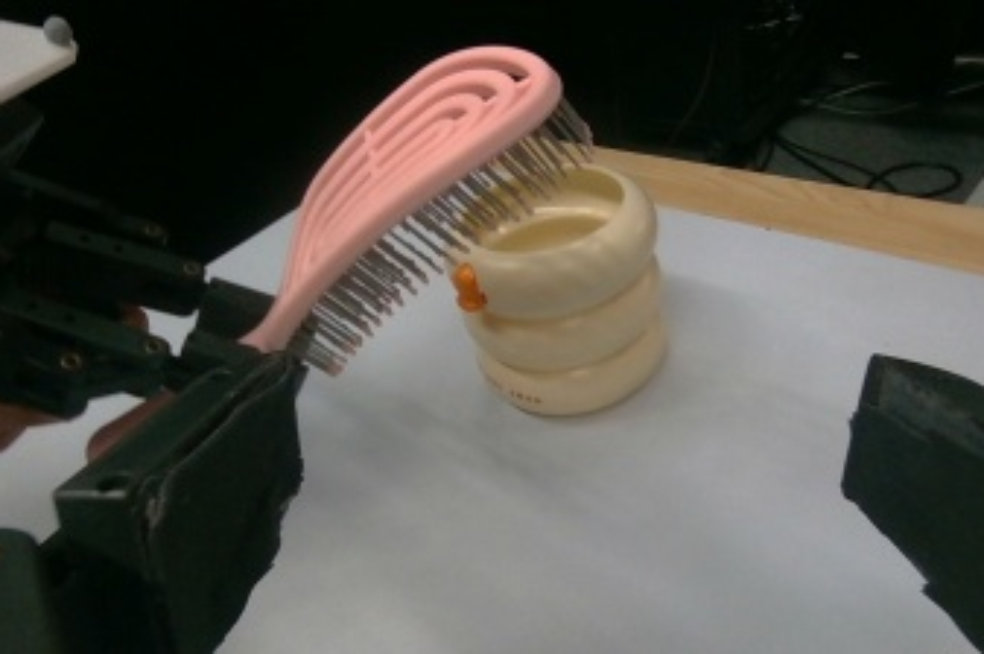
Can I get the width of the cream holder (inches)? about 3.8 inches
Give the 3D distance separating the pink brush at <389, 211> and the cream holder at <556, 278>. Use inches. about 4.5 inches
